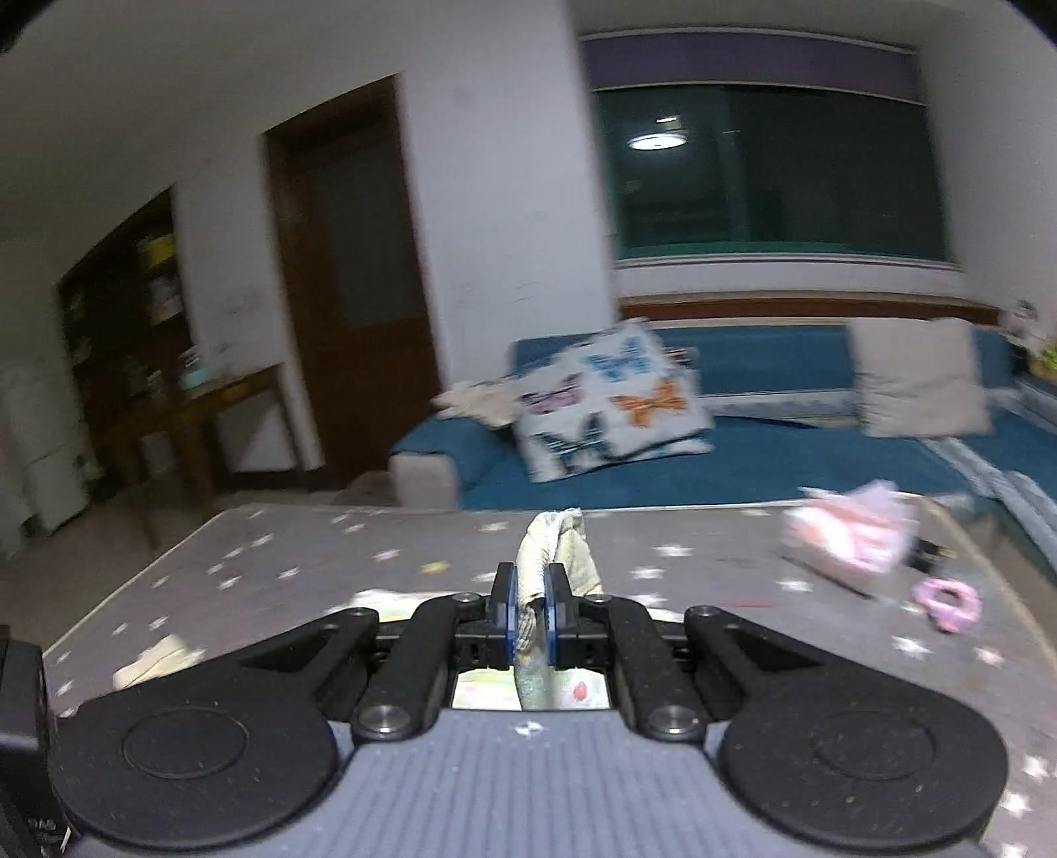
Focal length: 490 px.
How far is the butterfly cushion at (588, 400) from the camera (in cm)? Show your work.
True size ≈ 60.9 cm
Edges: (521, 413), (693, 381)
Size in the image = √((693 − 521)² + (413 − 381)²) = 175 px
Distance from the camera = focal length × true size ÷ size in the image = 490 × 60.9 ÷ 175 = 170.5 cm
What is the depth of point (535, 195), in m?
1.805
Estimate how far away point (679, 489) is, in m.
1.339
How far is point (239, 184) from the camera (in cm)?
203.6
